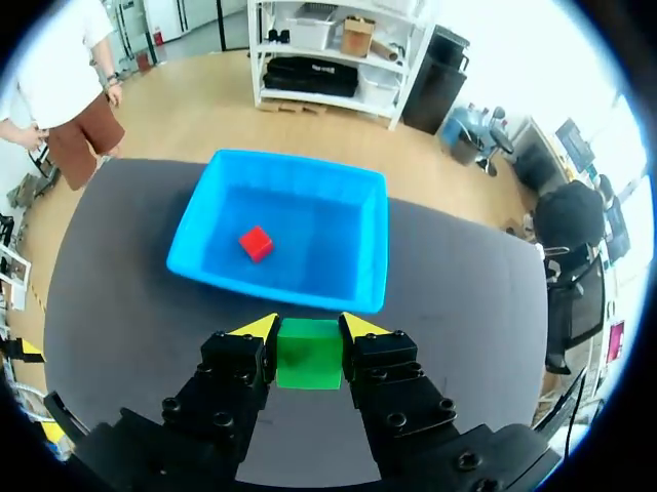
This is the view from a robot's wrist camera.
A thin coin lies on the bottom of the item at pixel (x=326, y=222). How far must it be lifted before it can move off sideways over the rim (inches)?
around 2.8 inches

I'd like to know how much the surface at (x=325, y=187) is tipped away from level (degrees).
around 86 degrees

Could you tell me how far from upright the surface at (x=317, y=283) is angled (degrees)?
around 89 degrees

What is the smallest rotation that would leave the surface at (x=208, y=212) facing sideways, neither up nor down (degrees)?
around 0 degrees

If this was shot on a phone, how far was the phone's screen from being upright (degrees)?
around 66 degrees

